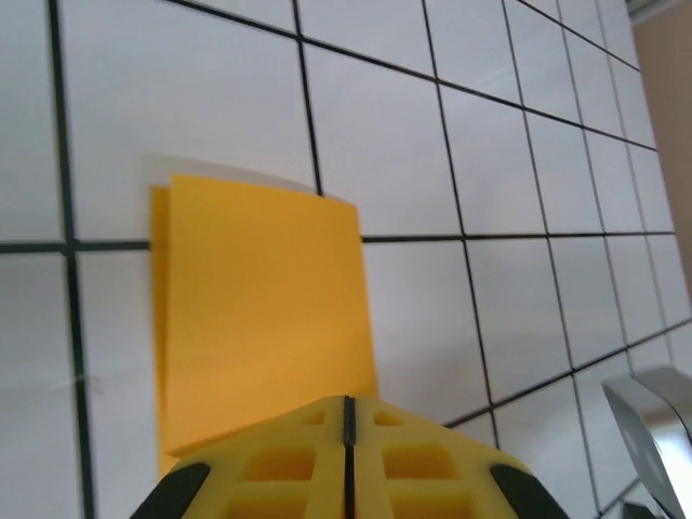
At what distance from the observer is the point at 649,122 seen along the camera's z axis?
0.501 metres

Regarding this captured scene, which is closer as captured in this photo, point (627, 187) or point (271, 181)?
point (271, 181)

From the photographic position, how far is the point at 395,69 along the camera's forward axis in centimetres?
24.4

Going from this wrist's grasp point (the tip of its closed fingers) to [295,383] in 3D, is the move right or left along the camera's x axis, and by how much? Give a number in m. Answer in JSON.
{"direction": "left", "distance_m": 0.021}

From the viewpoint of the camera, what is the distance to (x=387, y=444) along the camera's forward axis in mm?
70

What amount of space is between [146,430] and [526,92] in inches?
13.41

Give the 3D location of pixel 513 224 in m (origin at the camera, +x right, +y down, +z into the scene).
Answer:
(0.115, -0.026, 0.291)

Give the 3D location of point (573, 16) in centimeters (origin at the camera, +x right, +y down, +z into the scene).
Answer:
(22.5, -24.0, 41.5)

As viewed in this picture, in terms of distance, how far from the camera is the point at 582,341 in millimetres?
322

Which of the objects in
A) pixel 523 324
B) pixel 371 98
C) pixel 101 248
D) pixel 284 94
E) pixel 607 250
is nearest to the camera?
pixel 101 248

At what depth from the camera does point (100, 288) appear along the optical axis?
13.9 centimetres

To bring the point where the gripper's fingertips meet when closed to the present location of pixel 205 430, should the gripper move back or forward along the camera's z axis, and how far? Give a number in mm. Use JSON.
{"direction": "forward", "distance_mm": 57}

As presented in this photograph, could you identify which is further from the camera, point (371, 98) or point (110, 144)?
point (371, 98)

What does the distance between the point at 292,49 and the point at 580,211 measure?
0.904 ft

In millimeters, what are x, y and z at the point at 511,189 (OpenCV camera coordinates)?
(117, -50, 297)

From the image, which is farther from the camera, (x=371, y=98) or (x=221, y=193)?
(x=371, y=98)

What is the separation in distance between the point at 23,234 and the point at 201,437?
87 millimetres

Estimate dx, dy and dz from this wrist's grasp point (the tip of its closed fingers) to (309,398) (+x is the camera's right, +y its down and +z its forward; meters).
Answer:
(-0.016, 0.022, 0.084)

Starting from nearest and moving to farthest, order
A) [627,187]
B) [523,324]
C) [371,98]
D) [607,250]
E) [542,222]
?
[371,98]
[523,324]
[542,222]
[607,250]
[627,187]

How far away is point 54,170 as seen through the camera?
136 millimetres

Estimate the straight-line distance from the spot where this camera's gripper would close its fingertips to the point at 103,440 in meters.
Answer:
0.089

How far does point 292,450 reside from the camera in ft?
0.234

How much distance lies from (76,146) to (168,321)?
6.6cm

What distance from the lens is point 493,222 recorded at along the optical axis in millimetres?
277

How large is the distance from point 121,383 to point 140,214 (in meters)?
0.057

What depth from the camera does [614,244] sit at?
0.386m

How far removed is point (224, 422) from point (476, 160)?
217 mm
